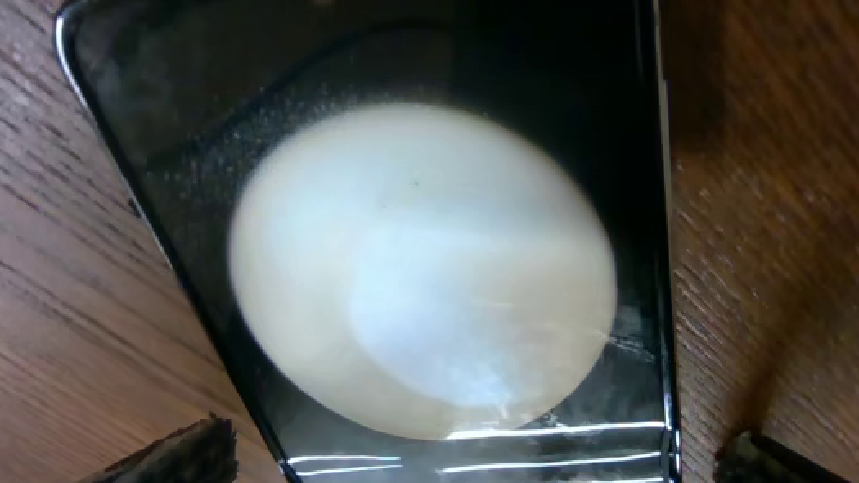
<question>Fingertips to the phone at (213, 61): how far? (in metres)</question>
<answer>The separation between the fingertips and the phone at (213, 61) measures 0.075m.</answer>
